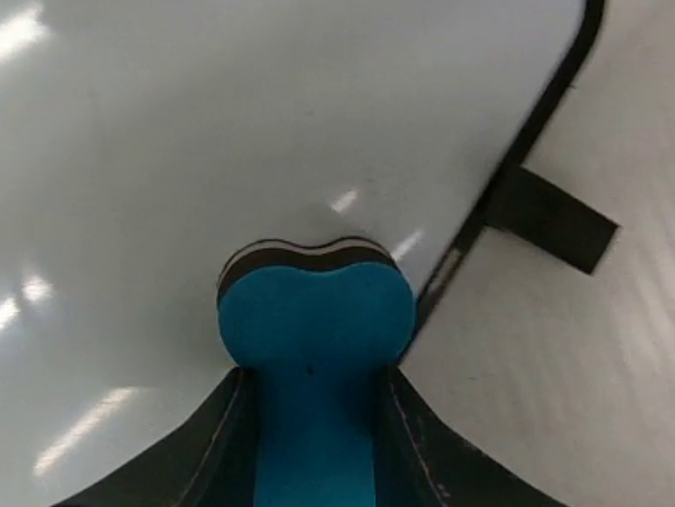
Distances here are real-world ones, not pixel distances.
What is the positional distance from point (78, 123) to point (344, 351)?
69 millimetres

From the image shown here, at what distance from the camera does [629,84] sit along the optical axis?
0.587 feet

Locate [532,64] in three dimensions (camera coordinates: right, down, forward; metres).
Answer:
(0.042, -0.041, 0.155)

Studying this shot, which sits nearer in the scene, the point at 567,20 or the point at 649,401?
the point at 567,20

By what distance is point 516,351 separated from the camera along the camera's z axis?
18.5cm

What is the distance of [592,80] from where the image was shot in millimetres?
181

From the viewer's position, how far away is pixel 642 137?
0.583 feet

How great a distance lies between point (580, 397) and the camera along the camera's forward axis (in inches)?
7.09

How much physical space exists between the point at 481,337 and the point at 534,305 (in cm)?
1.6

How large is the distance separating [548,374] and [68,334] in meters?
0.120

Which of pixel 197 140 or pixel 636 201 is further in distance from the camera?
pixel 636 201

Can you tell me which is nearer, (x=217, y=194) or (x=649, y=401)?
(x=217, y=194)

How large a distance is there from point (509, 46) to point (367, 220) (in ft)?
0.157

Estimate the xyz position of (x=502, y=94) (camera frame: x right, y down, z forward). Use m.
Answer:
(0.036, -0.035, 0.155)

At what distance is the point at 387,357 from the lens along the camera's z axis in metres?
0.143

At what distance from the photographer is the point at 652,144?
177mm

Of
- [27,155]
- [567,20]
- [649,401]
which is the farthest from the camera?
[649,401]

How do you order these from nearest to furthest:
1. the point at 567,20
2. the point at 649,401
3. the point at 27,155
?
the point at 27,155 < the point at 567,20 < the point at 649,401

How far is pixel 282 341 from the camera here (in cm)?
14.0

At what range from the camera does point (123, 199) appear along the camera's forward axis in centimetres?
14.1

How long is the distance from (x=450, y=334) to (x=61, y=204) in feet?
0.348

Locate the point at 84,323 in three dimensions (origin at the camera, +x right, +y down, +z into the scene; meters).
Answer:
(-0.054, 0.015, 0.146)
